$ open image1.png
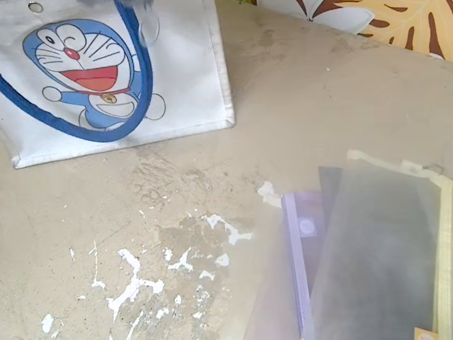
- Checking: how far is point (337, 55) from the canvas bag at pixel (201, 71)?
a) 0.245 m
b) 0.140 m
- a
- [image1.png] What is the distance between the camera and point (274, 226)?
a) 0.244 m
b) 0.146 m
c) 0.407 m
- c
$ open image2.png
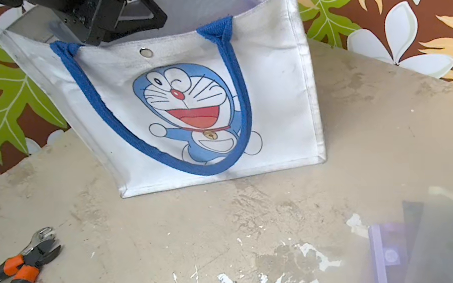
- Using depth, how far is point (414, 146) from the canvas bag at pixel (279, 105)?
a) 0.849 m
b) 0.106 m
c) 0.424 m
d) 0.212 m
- d
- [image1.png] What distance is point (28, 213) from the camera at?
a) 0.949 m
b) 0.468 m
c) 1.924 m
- b
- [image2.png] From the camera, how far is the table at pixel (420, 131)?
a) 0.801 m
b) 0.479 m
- b
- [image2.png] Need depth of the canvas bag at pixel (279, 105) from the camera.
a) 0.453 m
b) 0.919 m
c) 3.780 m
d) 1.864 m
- a
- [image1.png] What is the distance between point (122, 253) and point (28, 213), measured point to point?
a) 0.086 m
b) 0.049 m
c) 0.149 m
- c
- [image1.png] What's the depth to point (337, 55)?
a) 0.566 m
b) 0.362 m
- a
